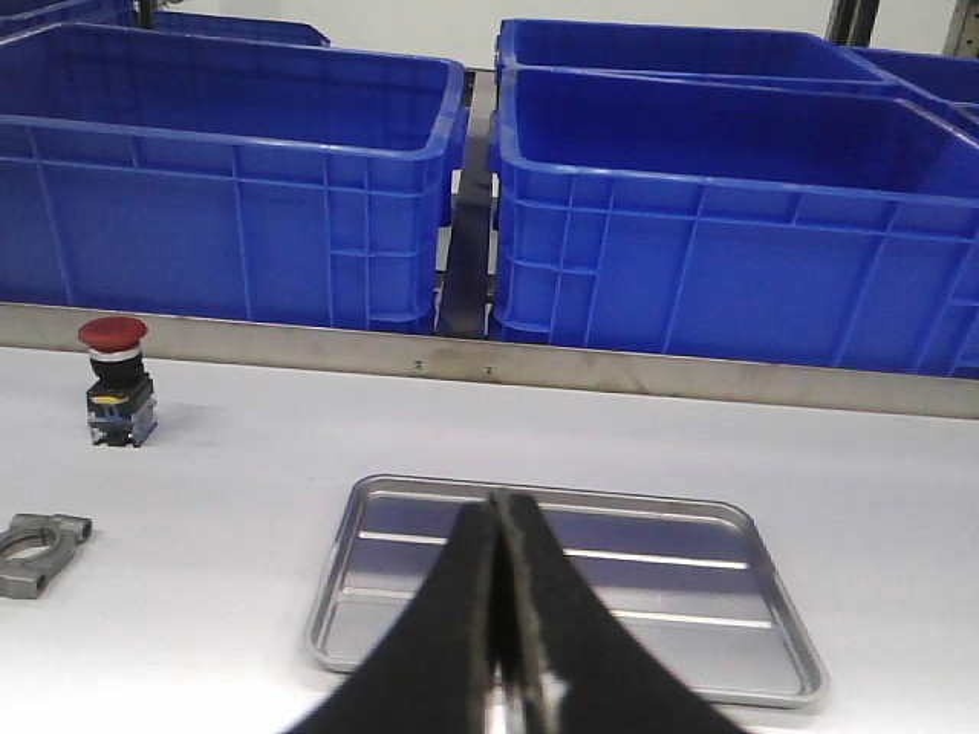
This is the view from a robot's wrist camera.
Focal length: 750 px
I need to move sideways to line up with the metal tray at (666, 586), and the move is 9.1 centimeters right.
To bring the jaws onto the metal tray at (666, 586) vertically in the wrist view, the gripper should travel 18.7 centimeters down.
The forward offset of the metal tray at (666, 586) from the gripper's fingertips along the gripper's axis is 23.4 centimeters.
